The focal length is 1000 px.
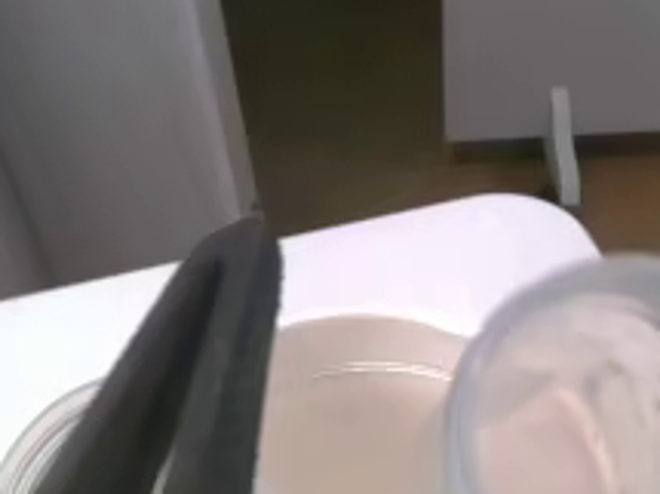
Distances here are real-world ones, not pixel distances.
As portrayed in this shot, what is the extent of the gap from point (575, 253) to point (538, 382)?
18.9 centimetres

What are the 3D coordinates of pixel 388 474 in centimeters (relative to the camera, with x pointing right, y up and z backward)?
(0.8, -3.1, -13.4)

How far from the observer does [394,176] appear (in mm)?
1505

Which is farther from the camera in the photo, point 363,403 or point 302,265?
point 302,265

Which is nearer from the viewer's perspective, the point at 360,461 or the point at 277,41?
the point at 360,461

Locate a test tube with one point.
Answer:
(636, 446)

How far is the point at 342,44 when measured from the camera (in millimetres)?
1795

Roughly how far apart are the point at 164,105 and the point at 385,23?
0.967 meters

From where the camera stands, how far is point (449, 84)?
1358mm

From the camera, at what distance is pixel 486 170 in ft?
4.876

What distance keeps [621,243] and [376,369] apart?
1198 millimetres

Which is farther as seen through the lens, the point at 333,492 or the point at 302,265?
the point at 302,265

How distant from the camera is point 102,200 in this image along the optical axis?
1.091m

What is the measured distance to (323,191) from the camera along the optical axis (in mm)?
1493

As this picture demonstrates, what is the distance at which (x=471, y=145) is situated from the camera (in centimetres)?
152.3

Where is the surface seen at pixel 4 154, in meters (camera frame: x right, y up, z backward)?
(-0.351, 0.099, -1.119)

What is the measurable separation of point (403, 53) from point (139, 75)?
0.886 m

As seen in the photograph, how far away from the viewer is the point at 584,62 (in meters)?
1.338
